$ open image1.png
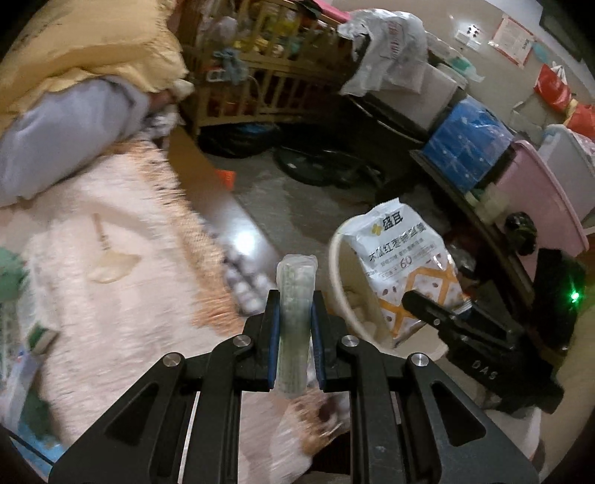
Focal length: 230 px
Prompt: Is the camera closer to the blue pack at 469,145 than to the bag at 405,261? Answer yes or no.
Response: No.

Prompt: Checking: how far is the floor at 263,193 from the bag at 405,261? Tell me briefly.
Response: approx 88.2 cm

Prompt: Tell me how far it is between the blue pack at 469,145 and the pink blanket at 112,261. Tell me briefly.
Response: Roughly 108.5 cm.

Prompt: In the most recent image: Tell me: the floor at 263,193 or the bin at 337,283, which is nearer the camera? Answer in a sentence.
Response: I'd say the bin.

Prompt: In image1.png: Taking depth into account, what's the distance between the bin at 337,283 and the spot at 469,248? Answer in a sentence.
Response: My estimate is 98.2 cm.

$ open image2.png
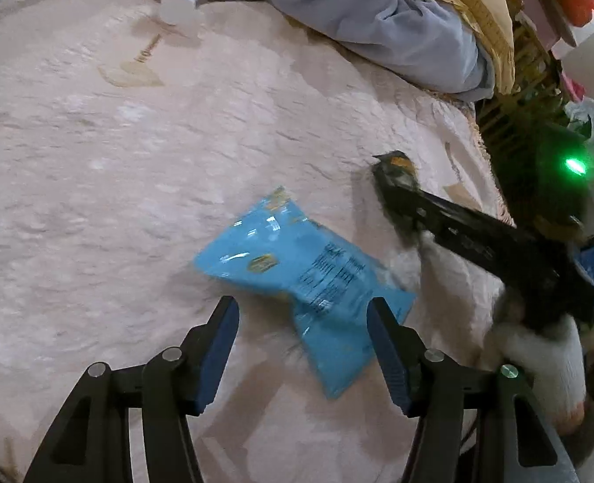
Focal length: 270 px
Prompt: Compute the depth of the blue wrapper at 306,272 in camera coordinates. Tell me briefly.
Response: Looks like 14.8 cm.

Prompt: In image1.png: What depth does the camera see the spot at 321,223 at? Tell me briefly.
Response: Looks like 101.2 cm.

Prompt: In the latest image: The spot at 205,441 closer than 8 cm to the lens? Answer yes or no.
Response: No.

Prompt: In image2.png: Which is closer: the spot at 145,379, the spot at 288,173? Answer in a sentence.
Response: The spot at 145,379 is closer to the camera.

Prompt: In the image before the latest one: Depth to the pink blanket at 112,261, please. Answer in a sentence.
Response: The camera is 19.2 cm from the pink blanket at 112,261.

